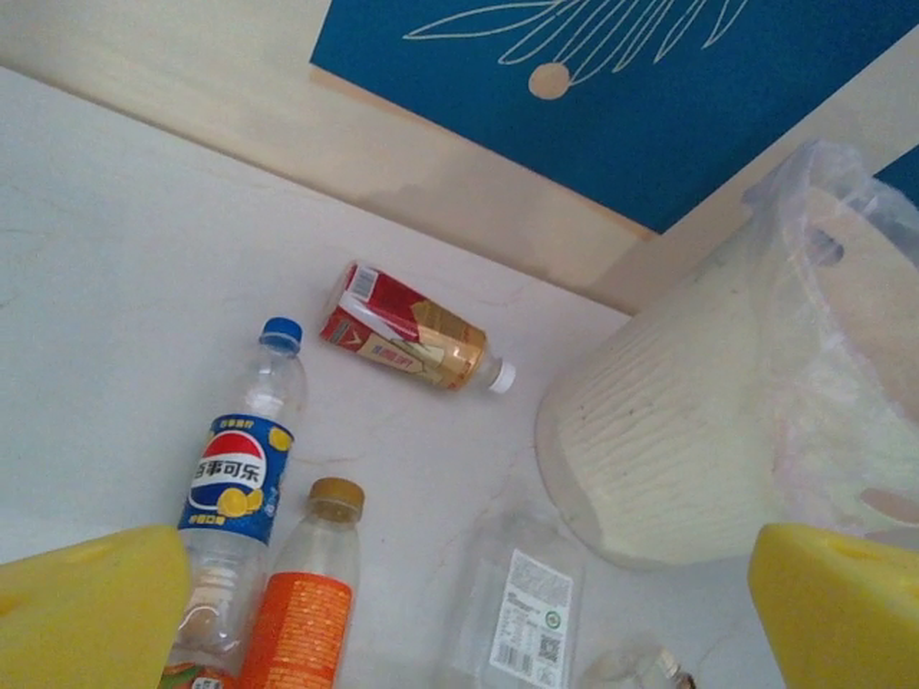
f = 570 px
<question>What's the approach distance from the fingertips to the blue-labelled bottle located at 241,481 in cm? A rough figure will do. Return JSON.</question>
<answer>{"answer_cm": 21}</answer>
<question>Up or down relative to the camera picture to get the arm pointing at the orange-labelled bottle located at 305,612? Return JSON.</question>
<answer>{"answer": "down"}</answer>
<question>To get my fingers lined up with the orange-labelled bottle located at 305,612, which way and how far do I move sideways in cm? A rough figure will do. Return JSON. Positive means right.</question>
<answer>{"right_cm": -9}</answer>
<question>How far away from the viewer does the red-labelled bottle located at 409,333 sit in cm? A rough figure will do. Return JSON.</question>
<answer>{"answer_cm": 48}</answer>
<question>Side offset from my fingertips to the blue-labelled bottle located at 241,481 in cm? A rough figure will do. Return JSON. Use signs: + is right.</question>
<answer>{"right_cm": -14}</answer>
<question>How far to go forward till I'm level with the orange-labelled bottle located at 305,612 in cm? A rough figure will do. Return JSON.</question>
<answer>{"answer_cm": 16}</answer>
